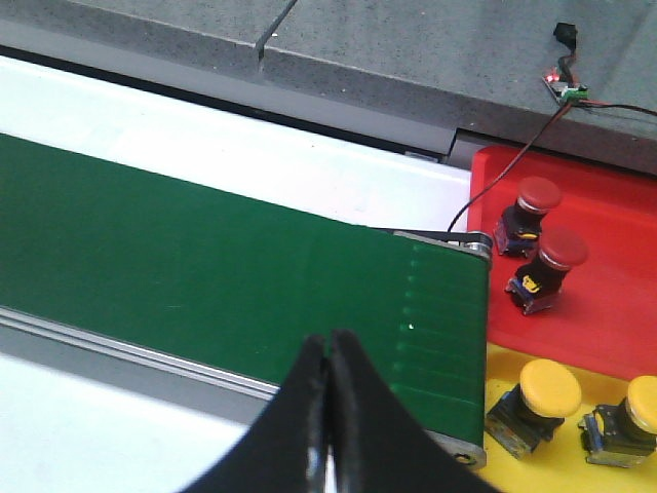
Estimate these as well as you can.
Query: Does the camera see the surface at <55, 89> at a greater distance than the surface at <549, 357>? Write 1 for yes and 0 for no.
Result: 1
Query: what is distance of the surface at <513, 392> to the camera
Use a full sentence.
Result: Looking through the camera, the surface at <513, 392> is about 13.7 inches away.
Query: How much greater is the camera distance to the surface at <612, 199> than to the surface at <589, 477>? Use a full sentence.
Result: Along the depth axis, the surface at <612, 199> lies beyond the surface at <589, 477> by 7.2 inches.
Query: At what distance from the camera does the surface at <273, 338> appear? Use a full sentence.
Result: The depth of the surface at <273, 338> is 12.9 inches.
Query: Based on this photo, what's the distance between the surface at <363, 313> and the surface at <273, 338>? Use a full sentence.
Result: distance from the surface at <363, 313> to the surface at <273, 338> is roughly 2.5 inches
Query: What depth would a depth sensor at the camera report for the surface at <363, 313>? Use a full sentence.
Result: The depth of the surface at <363, 313> is 13.7 inches.
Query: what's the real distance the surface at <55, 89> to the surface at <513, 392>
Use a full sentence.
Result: The distance of the surface at <55, 89> from the surface at <513, 392> is about 22.8 inches.
